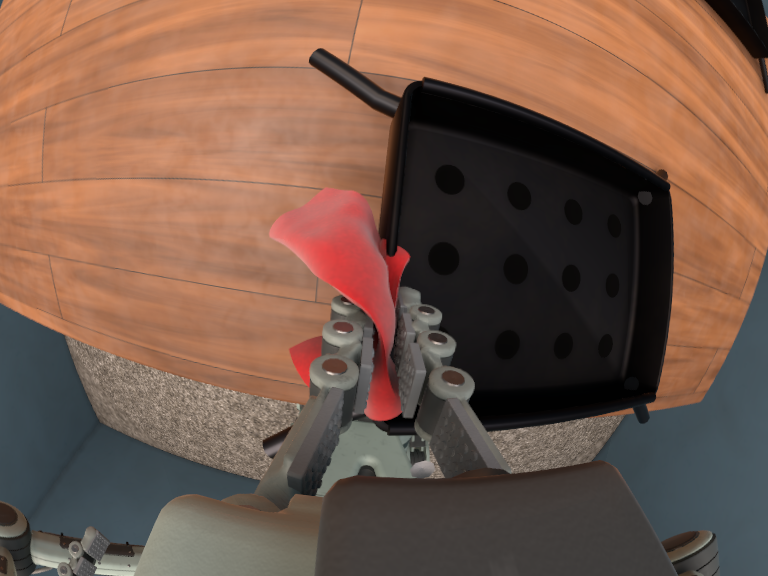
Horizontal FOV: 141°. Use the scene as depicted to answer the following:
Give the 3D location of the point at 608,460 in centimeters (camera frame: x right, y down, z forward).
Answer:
(148.5, 114.1, 145.7)

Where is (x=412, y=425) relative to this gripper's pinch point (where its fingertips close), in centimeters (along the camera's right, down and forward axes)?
(1.5, 5.6, 0.2)

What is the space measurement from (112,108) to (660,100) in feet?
2.07

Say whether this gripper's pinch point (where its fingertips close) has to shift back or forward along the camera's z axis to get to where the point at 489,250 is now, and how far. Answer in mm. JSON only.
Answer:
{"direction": "forward", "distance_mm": 58}

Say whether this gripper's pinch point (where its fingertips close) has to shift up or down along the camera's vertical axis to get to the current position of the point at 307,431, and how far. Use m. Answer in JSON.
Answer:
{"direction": "down", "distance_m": 0.018}

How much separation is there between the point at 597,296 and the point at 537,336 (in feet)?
0.25

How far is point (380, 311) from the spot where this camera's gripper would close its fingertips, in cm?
3.2

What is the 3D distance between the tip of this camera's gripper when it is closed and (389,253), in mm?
32

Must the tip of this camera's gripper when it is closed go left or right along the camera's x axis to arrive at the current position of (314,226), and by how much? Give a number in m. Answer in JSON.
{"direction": "left", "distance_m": 0.034}

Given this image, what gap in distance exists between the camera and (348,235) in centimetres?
13.8

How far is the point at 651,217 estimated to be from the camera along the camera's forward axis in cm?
21.5

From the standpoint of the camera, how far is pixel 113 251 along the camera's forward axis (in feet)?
0.90

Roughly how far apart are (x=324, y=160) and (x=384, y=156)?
0.05 meters

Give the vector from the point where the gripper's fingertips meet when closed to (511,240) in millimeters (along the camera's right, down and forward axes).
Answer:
(92, -49, 61)

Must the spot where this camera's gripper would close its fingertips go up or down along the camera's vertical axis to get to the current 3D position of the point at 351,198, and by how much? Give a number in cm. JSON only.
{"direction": "up", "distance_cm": 6.4}

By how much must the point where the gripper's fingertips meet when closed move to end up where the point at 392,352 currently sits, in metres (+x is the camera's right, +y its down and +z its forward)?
(0.006, 0.026, 0.049)

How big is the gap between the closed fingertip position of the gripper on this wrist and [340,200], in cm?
7.0

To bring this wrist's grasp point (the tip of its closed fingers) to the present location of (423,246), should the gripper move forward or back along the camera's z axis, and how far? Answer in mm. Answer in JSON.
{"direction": "forward", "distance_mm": 50}

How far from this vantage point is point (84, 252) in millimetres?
273

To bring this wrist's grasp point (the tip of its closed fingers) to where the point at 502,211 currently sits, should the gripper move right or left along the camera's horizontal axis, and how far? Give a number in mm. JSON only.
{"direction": "right", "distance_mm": 85}
